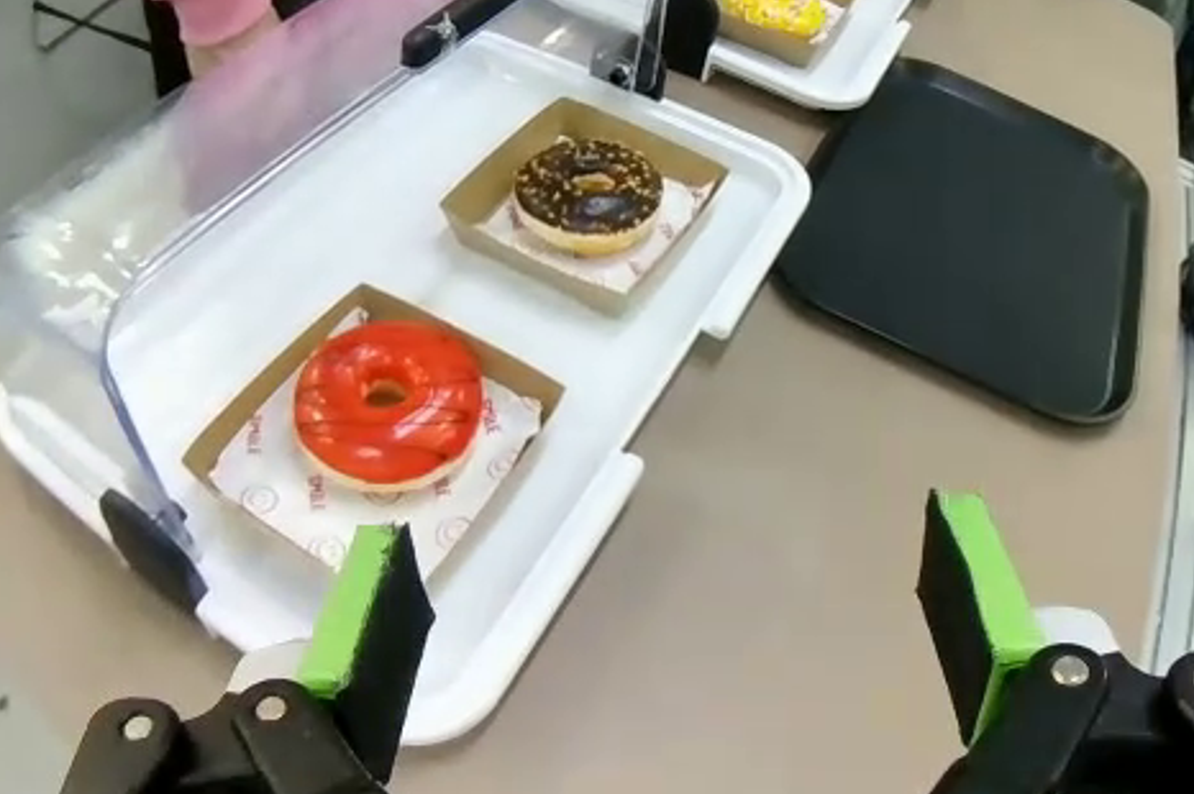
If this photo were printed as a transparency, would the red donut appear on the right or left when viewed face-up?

Left

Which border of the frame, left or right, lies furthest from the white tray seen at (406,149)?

Right

